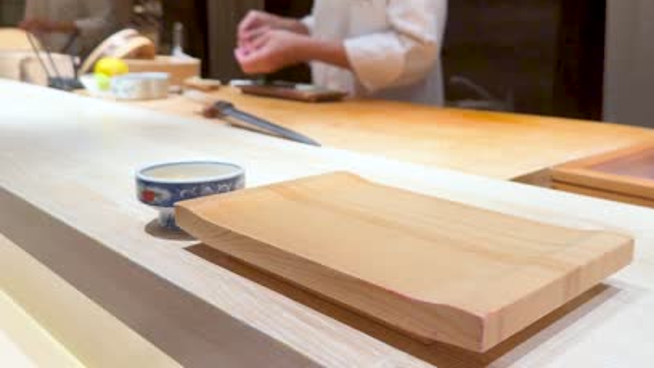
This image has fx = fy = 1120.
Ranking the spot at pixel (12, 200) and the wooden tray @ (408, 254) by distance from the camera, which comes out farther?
the spot at pixel (12, 200)

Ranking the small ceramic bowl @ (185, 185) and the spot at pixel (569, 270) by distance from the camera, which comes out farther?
the small ceramic bowl @ (185, 185)

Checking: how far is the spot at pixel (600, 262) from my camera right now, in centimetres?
about 69.7 centimetres

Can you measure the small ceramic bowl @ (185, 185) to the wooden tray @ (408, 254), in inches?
about 7.1 inches

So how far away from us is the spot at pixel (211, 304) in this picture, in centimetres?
about 69.5 centimetres

